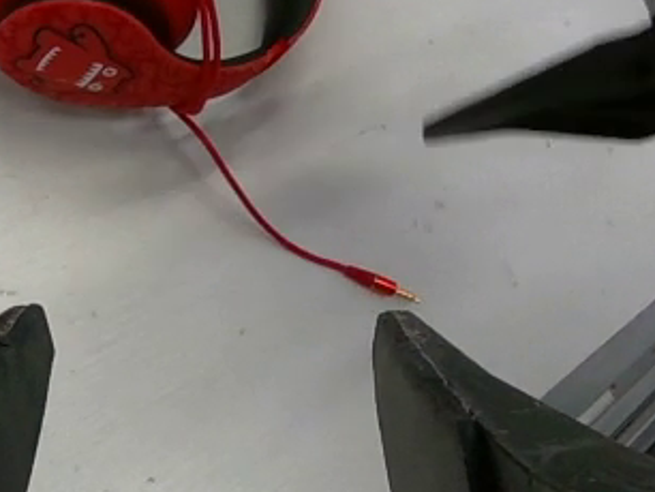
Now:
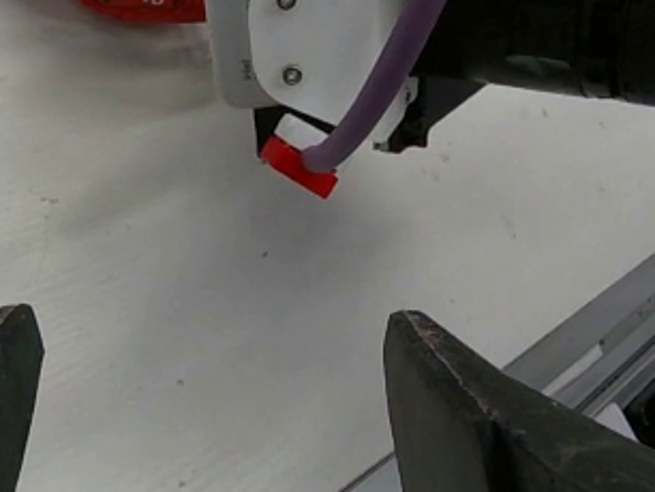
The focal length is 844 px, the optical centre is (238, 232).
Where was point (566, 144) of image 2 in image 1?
[571, 176]
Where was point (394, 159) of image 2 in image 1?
[382, 213]
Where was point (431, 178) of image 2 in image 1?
[423, 229]
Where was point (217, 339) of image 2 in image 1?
[190, 428]
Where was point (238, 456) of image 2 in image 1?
out of view
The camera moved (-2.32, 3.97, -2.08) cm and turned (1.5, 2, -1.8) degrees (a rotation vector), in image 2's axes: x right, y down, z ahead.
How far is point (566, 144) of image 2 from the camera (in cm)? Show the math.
Match in image 1: (571, 176)
Lens distortion: small
Without the rotation = (571, 176) rotated by (-1.5, -2, 1.8) degrees = (538, 209)
Shift in y = 209 − 144 = 65 px
Pixels from centre = 209 − 232 = -23 px
Depth = (focal length × move down − pixels from centre × move ahead) ÷ shift = (844 × 3.97 − (-23) × (-2.08)) ÷ 65 = (3350.68 − 47.84) ÷ 65 = 3302.84 ÷ 65 = 50.8 cm
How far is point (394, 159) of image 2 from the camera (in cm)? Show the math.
Match in image 1: (382, 213)
Lens distortion: small
Without the rotation = (382, 213) rotated by (-1.5, -2, 1.8) degrees = (352, 239)
Shift in y = 239 − 159 = 80 px
Pixels from centre = 239 − 232 = 7 px
Depth = (focal length × move down − pixels from centre × move ahead) ÷ shift = (844 × 3.97 − 7 × (-2.08)) ÷ 80 = (3350.68 − (-14.56)) ÷ 80 = 3365.24 ÷ 80 = 42.1 cm
